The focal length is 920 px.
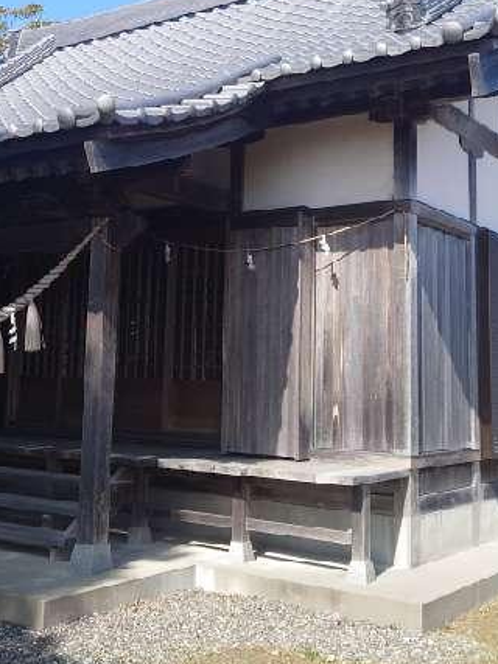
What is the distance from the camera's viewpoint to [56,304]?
29.7 ft

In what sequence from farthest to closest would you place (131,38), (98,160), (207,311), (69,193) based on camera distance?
(131,38), (207,311), (69,193), (98,160)

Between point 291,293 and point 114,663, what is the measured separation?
3203 millimetres

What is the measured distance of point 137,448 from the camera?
7.90 metres

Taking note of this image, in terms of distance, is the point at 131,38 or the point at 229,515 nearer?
the point at 229,515

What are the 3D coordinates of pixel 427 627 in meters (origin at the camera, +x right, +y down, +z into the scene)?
(1.13, 1.87, 6.02)

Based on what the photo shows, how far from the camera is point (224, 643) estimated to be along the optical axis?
224 inches

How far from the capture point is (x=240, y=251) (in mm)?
7598

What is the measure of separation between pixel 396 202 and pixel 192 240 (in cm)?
190

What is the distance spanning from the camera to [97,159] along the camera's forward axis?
5.63m

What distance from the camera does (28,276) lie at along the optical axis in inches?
367

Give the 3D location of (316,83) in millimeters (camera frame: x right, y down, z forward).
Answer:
(484, -1785, 6472)

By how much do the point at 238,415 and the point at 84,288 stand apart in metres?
2.36

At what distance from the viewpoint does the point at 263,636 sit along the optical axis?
5841 millimetres

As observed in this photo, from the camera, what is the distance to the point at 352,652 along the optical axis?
5585mm

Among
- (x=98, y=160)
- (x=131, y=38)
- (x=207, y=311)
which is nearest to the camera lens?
(x=98, y=160)

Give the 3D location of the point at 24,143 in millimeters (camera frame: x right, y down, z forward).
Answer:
(-1505, -1261, 6009)

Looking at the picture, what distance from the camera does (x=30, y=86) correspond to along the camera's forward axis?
1066 centimetres

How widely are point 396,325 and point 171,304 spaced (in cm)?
219

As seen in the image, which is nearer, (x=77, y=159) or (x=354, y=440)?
(x=77, y=159)

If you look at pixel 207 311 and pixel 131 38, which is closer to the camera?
pixel 207 311

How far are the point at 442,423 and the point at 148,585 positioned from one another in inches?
107

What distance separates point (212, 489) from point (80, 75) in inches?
206
